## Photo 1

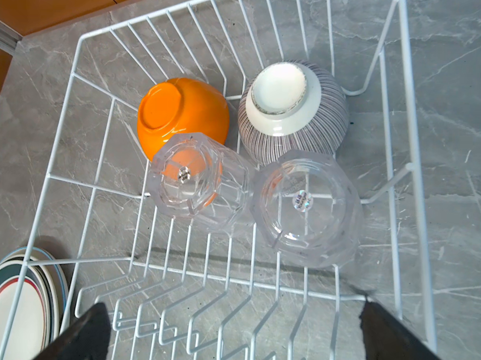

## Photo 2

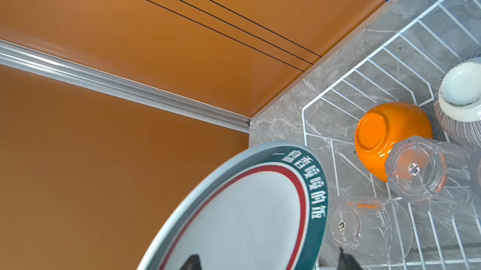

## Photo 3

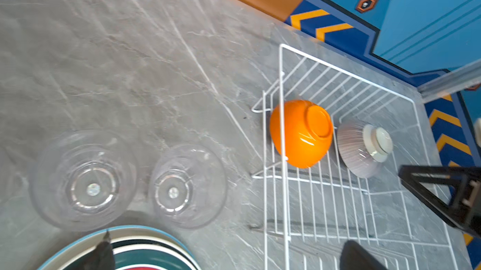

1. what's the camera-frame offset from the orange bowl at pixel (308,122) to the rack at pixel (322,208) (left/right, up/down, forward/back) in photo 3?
5cm to the right, 15cm down, 6cm forward.
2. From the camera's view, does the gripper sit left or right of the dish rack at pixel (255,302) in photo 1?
Left.
